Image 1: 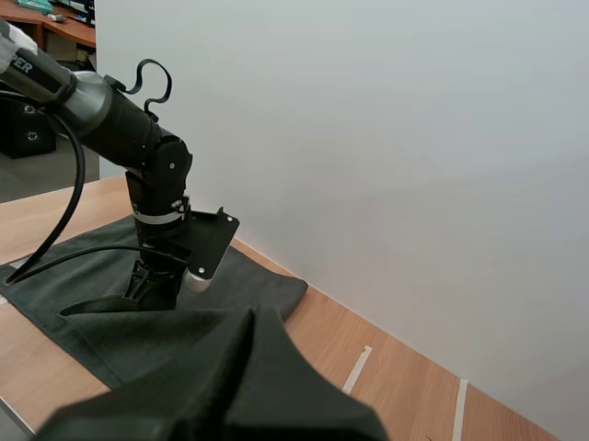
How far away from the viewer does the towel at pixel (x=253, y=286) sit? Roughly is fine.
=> I'd estimate 65 centimeters.
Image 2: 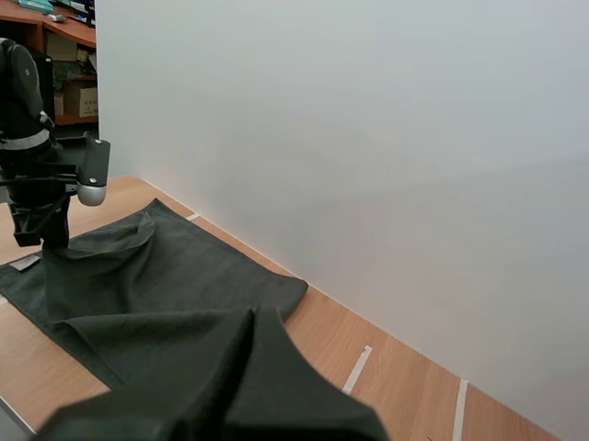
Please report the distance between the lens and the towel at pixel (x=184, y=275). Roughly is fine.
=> Roughly 61 centimeters from the viewpoint.
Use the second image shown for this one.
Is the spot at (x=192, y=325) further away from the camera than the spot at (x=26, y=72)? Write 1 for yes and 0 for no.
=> 1
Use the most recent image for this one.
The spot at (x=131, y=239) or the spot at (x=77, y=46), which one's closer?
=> That's the spot at (x=131, y=239).
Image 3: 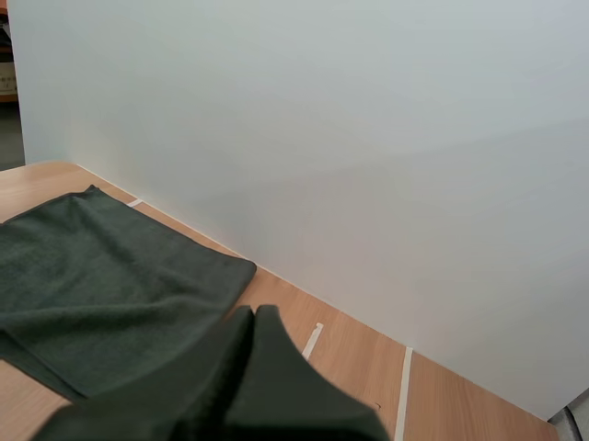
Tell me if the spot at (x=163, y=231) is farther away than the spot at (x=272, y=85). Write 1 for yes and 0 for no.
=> 1
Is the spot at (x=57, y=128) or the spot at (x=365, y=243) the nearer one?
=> The spot at (x=365, y=243) is nearer the lens.
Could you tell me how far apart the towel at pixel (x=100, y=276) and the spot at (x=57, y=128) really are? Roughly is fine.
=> roughly 41 centimeters
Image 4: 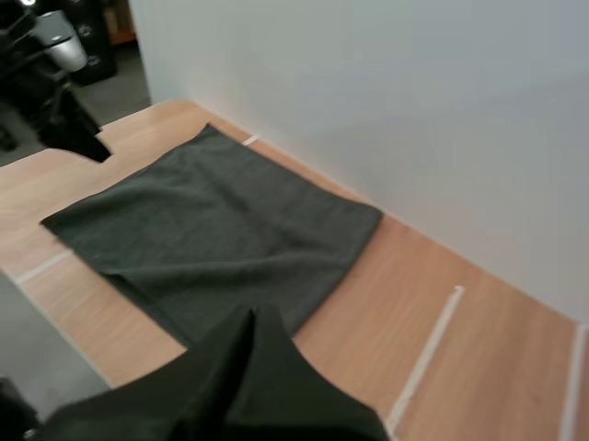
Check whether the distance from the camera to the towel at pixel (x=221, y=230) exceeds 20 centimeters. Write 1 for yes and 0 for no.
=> 1
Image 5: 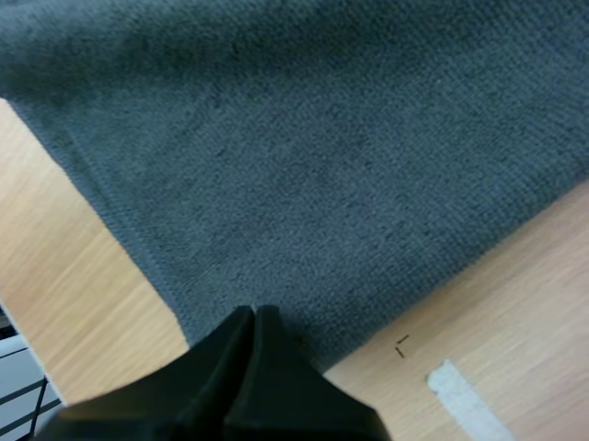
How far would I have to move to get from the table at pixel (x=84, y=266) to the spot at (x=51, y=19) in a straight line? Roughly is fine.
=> ~10 centimeters
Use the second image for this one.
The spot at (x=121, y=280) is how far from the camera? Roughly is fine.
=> The spot at (x=121, y=280) sits about 56 centimeters away.
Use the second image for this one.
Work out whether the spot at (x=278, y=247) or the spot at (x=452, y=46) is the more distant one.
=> The more distant is the spot at (x=278, y=247).
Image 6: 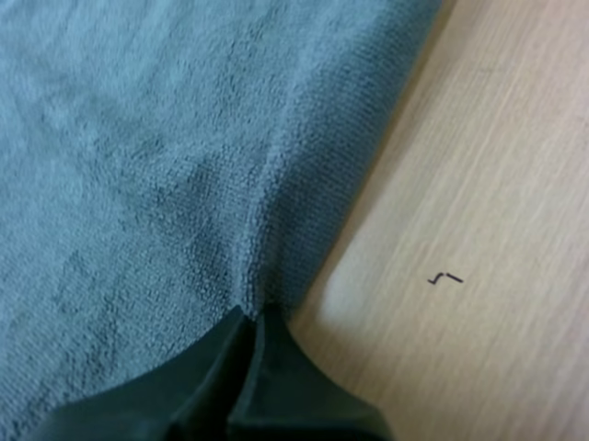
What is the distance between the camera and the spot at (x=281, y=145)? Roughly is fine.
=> The camera is 12 centimeters from the spot at (x=281, y=145).
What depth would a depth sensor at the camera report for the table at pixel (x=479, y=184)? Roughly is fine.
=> About 11 centimeters.
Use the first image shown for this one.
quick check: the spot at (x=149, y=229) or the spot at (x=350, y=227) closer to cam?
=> Pretty sure it's the spot at (x=149, y=229).
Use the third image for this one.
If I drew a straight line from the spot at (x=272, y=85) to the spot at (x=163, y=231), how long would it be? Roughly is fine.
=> Around 35 centimeters, point to point.
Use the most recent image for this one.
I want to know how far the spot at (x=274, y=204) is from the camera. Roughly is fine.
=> 11 centimeters.
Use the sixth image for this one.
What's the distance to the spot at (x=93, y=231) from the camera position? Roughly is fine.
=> The camera is 16 centimeters from the spot at (x=93, y=231).
